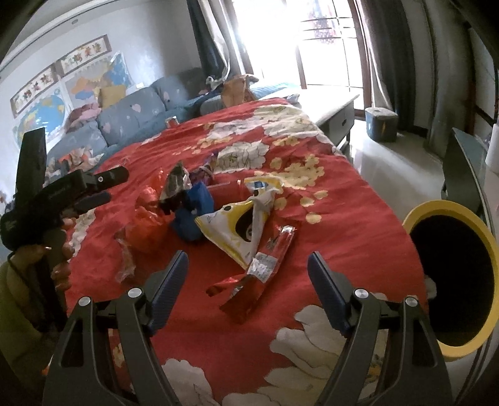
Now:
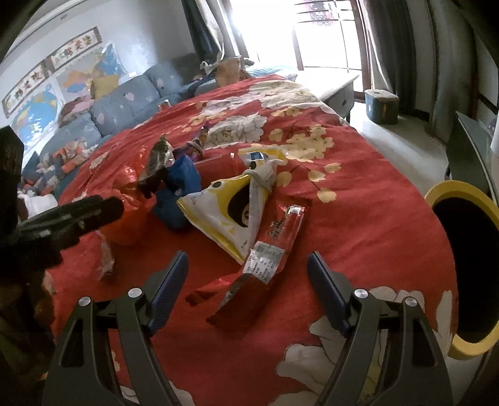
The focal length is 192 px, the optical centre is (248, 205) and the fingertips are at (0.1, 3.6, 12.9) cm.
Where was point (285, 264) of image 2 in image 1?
[278, 269]
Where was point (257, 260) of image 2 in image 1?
[257, 265]
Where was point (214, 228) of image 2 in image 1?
[225, 242]
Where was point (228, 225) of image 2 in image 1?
[235, 240]
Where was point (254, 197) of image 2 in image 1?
[256, 218]
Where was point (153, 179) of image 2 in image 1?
[173, 200]
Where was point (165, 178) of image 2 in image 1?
[183, 199]
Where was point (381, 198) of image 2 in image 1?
[358, 220]
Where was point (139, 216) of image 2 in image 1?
[162, 230]
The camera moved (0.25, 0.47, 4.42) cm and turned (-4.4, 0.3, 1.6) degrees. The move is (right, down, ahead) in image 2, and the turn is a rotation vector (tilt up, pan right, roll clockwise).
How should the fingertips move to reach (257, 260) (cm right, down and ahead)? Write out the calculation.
Same point in image 1: (257, 265)
Lens distortion: too large to triangulate
Depth ≈ 11.2 cm
Right of the camera = (x - centre x) * depth / focal length = (257 - 248) * 11.2 / 192 = 0.5 cm
Down from the camera = (y - centre y) * depth / focal length = (260 - 205) * 11.2 / 192 = 3.2 cm
Offset = (right, down, depth) - fingertips = (0.5, 3.2, 11.2) - (0.1, 3.6, 12.9) = (0.4, -0.4, -1.7) cm
Between the fingers? yes
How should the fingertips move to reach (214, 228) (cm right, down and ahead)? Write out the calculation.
Same point in image 1: (225, 242)
Lens distortion: small
With the camera's turn undone = (225, 242) rotated by (4.4, -0.3, -1.6) degrees = (225, 228)
Parallax in x = 225 - 214 = 11 px
Pixels from centre = 225 - 248 = -23 px
Depth = (focal length * move right - pixels from centre * move ahead) / parallax = (192 * 0.25 - (-23) * 4.42) / 11 = (48 - (-101.66)) / 11 = 149.66 / 11 = 13.6 cm
Right of the camera = (x - centre x) * depth / focal length = (214 - 248) * 13.6 / 192 = -2.4 cm
Down from the camera = (y - centre y) * depth / focal length = (228 - 205) * 13.6 / 192 = 1.6 cm
Offset = (right, down, depth) - fingertips = (-2.4, 1.6, 13.6) - (0.1, 3.6, 12.9) = (-2.5, -2.0, 0.7) cm
Between the fingers? maybe
